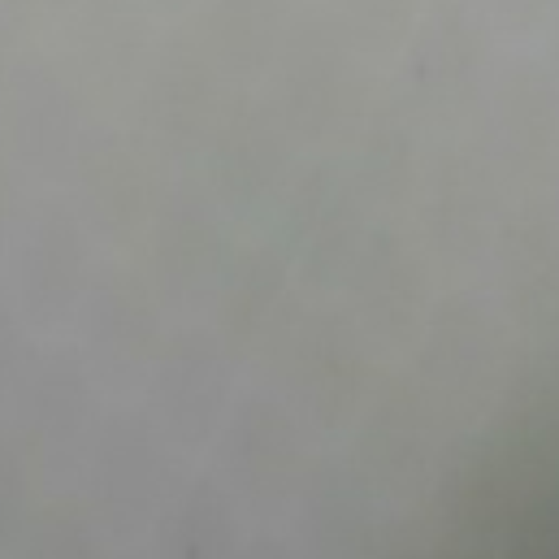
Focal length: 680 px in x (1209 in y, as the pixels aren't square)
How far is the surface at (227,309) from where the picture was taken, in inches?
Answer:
Approx. 2.0 in.
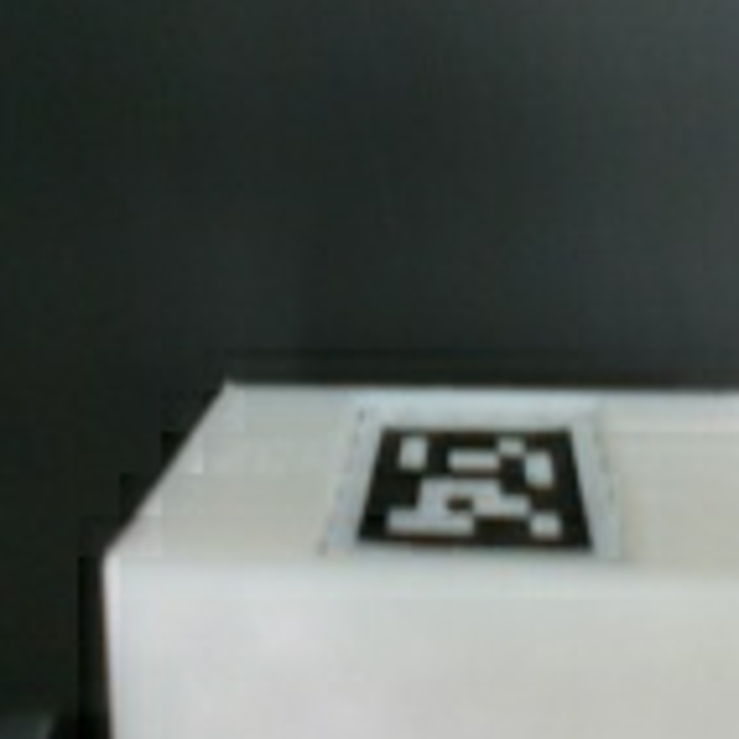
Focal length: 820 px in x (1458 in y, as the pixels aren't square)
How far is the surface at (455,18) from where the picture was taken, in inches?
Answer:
Approx. 4.0 in.
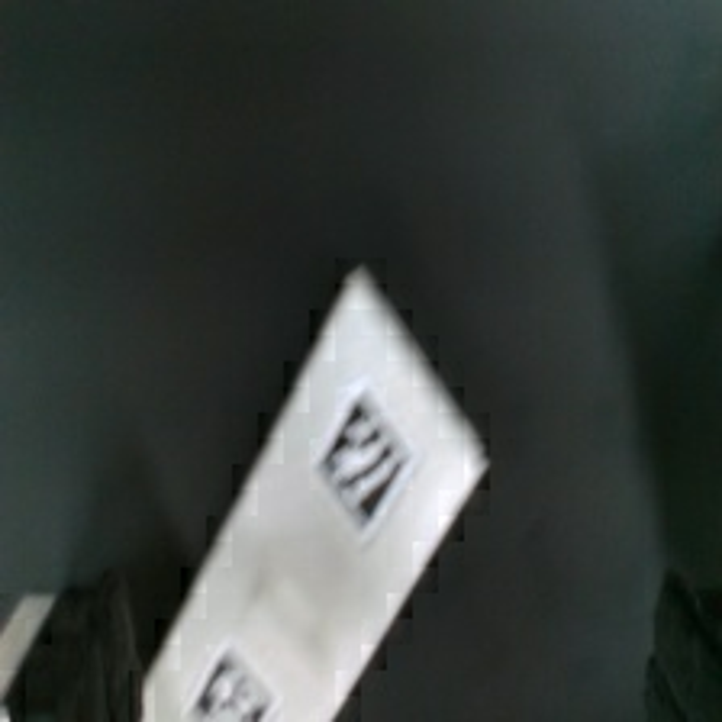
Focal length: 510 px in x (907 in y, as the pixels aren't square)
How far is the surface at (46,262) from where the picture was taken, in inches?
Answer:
Approx. 6.5 in.
